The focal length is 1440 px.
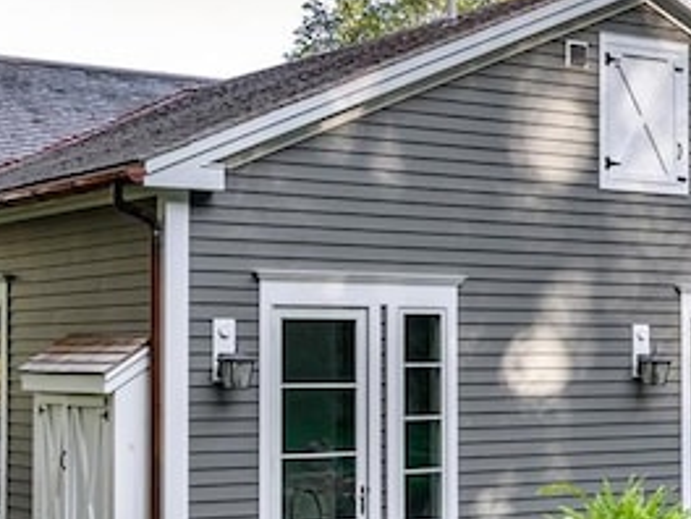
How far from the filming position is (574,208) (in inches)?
407

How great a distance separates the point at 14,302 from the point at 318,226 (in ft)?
8.42

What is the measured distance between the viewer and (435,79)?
9.70m

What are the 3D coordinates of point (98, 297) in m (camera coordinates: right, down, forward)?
(-1.60, 0.25, 9.29)

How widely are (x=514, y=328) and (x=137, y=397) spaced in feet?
9.38

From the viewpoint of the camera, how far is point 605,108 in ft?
34.5

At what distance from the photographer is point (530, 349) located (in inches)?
393

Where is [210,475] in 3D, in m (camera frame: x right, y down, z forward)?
(-0.80, 1.29, 8.53)

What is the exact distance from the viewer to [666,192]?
10.8 metres

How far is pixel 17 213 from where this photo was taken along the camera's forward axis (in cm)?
1014

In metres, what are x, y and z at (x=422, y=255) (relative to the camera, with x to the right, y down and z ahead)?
(0.51, -0.03, 9.59)

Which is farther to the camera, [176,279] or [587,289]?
[587,289]

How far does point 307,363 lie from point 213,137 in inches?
62.0

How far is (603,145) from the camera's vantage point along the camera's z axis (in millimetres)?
10467

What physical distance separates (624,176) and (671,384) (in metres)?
1.57

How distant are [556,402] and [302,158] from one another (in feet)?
8.47

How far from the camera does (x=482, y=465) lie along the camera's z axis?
9.69 meters

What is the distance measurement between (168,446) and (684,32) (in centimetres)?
518

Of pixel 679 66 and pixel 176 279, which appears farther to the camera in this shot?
pixel 679 66

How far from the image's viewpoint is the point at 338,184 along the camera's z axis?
929 centimetres

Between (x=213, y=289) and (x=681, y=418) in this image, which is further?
(x=681, y=418)
